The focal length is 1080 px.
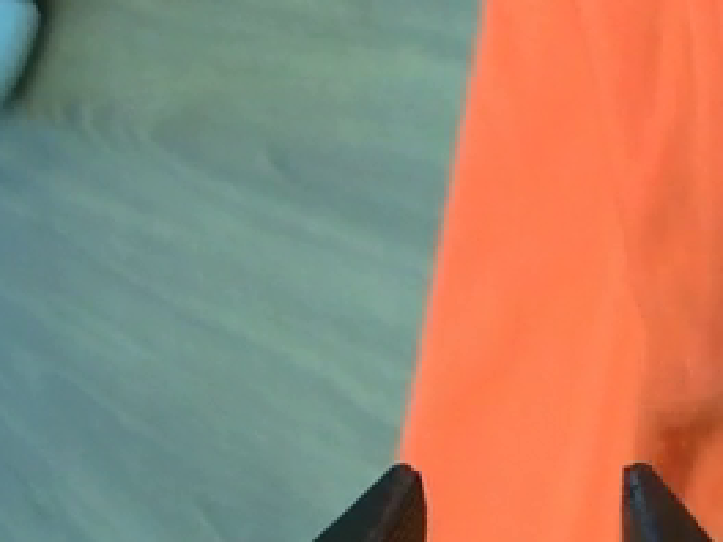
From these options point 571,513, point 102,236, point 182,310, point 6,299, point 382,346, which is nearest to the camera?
point 571,513

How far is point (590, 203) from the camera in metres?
0.246

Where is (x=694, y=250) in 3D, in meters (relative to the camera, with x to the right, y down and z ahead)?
(0.068, -0.004, 0.215)

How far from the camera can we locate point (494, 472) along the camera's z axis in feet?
0.932

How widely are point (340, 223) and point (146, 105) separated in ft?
0.467

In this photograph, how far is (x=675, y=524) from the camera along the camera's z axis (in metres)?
0.114

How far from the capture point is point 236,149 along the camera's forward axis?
39.6 cm

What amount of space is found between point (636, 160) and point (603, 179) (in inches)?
0.55

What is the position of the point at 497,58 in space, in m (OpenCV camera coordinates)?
(0.034, -0.053, 0.270)

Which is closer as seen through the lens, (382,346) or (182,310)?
(382,346)

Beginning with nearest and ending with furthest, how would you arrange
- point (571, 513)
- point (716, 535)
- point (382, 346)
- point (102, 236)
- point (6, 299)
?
point (716, 535) < point (571, 513) < point (382, 346) < point (102, 236) < point (6, 299)

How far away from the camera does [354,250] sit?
340mm

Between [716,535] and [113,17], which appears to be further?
[113,17]

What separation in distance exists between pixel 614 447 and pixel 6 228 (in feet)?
1.442

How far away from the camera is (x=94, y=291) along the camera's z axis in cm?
51.7

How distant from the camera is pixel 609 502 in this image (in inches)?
9.70

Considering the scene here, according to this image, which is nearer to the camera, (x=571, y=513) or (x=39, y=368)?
(x=571, y=513)

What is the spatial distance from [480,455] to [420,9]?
123 mm

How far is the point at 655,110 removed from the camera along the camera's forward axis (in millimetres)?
223

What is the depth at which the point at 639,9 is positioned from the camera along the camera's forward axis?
0.221 meters

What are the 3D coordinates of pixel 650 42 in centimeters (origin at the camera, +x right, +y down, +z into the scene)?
(6.0, -4.7, 21.9)

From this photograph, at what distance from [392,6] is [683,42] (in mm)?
119

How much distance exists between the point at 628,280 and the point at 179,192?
0.242 meters
